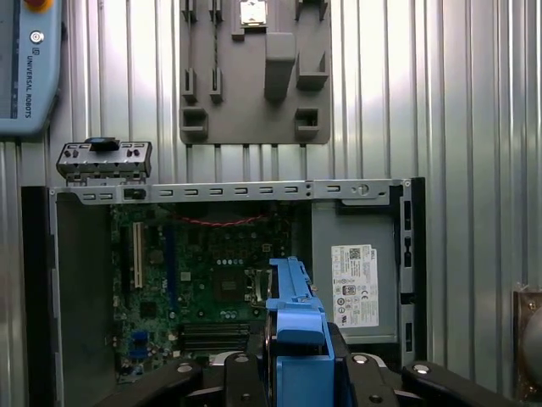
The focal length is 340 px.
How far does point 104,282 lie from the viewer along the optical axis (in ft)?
1.387

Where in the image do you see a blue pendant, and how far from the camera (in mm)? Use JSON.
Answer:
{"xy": [25, 76], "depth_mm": 427}

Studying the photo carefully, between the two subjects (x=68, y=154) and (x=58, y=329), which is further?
(x=68, y=154)

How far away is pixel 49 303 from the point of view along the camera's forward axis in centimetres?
29.6

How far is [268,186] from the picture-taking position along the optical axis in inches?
11.60

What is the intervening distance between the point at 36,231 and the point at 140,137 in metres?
0.210

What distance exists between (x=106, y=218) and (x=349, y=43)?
1.331ft

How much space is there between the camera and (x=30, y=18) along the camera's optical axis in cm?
42.6

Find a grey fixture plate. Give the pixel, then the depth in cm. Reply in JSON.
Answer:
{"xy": [253, 76], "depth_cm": 45.7}

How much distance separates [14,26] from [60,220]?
30.4 centimetres

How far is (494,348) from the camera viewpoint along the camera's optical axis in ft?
1.552

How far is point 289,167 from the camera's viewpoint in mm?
465

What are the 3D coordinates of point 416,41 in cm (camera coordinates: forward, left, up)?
(46.8, -20.5, 23.5)

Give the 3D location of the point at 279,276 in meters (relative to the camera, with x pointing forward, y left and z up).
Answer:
(0.201, -0.005, -0.041)

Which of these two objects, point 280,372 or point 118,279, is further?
point 118,279

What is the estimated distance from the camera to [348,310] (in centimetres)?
31.3

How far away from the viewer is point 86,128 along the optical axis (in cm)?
46.1

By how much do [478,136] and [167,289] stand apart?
19.01 inches

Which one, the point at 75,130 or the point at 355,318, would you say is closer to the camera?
the point at 355,318
